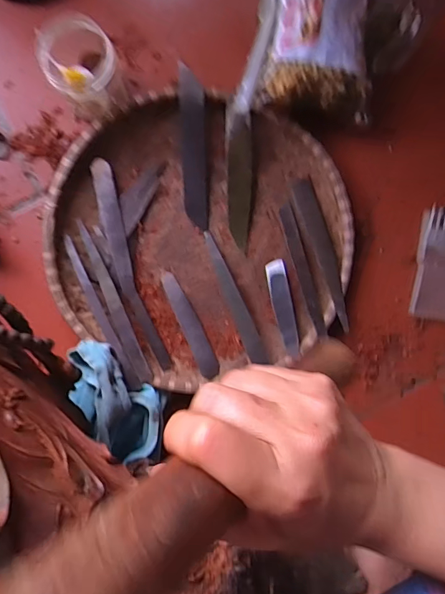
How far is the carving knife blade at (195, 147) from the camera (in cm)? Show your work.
Endpoints: (189, 67), (198, 228)
Real size ≈ 18.8 cm
Size in the image = √((198 − 189)² + (228 − 67)²) = 161 px
Focal length ≈ 420 px
Distance = focal length × real size ÷ size in the image = 420 × 18.8 ÷ 161 = 49.0 cm
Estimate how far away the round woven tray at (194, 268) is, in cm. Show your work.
Endpoints: (42, 240), (355, 240)
Real size ≈ 36.2 cm
Size in the image = 355 − 42 = 313 px
Distance = focal length × real size ÷ size in the image = 420 × 36.2 ÷ 313 = 48.6 cm
